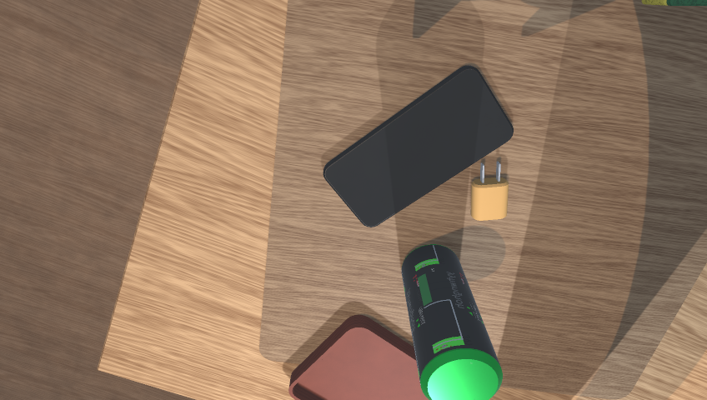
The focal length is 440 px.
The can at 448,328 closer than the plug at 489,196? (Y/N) Y
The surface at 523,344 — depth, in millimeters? 444 mm
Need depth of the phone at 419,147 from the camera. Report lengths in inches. 13.7 in
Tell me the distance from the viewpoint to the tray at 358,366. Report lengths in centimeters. 45.2 cm
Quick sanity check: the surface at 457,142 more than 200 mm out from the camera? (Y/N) Y
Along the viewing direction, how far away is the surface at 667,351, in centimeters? 44.9 cm
